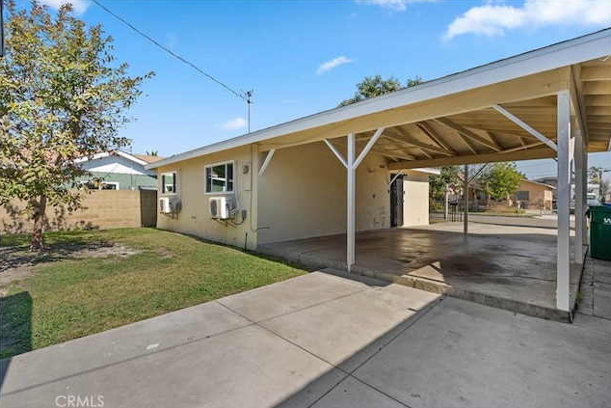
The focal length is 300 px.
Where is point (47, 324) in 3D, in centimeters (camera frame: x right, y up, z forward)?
(-264, -123, 305)

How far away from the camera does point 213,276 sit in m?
4.89

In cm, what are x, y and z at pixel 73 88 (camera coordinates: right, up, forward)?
(-443, 221, 569)

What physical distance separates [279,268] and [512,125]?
17.4ft

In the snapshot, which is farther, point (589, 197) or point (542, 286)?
point (589, 197)

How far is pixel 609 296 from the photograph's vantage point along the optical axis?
376 centimetres

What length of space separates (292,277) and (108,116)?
5.49 metres

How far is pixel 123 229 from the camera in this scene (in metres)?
11.6

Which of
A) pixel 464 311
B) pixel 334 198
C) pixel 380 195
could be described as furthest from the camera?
pixel 380 195

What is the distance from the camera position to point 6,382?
6.93ft

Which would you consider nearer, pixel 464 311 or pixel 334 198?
pixel 464 311

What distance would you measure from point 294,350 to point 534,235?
9.81m

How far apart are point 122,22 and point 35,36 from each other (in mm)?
2138

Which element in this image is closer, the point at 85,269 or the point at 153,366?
the point at 153,366

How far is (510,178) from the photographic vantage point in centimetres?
2721

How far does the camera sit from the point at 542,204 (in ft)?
108

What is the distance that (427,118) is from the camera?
171 inches

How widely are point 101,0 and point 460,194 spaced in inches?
1185

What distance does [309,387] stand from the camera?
2.08 metres

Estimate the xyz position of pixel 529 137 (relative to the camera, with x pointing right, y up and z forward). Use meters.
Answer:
(5.24, 1.56, 7.00)

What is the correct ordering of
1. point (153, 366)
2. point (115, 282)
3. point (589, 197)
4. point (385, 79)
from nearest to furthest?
1. point (153, 366)
2. point (115, 282)
3. point (385, 79)
4. point (589, 197)

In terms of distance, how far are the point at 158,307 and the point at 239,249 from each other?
3877mm

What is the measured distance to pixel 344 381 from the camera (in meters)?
2.14
